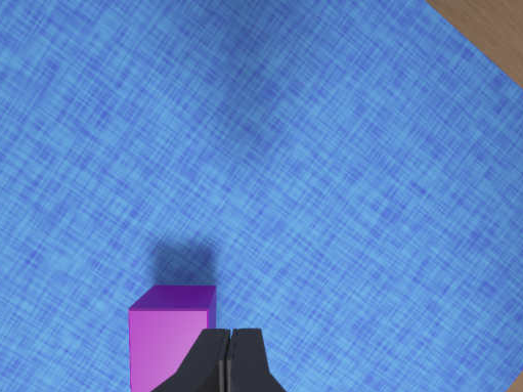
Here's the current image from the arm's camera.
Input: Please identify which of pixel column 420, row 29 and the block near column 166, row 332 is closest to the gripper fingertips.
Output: block near column 166, row 332
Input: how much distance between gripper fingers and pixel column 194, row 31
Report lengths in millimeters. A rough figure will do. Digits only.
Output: 222
